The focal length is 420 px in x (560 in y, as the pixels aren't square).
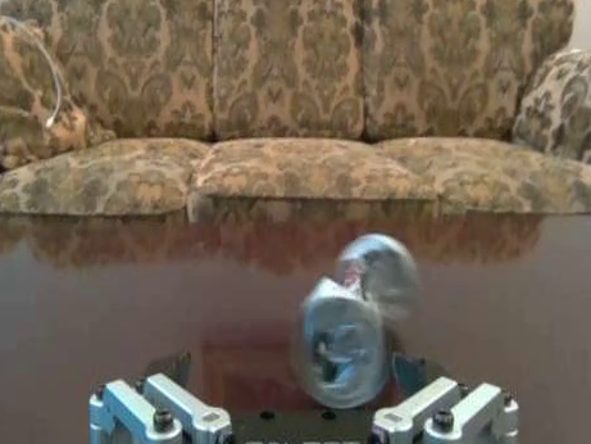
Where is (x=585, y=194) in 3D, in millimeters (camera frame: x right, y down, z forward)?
(654, -47, 987)

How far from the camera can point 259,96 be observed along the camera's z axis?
143.0 centimetres

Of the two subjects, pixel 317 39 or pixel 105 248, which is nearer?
pixel 105 248

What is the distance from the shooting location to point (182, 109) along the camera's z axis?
1.399 metres

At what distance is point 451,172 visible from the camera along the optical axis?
105.0cm

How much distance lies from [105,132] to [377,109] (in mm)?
916

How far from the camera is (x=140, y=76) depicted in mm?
1378

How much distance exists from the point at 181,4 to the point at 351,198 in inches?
34.70

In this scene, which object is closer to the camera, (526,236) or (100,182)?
(526,236)

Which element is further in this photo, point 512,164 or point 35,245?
point 512,164

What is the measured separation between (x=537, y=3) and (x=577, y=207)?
788mm

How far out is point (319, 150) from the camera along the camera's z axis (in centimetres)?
114.9

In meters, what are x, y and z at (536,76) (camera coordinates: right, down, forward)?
(0.832, -0.379, 1.504)

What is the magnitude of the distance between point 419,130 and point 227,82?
2.217 ft

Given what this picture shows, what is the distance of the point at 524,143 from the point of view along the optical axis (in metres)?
1.455

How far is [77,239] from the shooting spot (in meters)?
0.474

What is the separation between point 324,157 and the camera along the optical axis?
3.449 ft
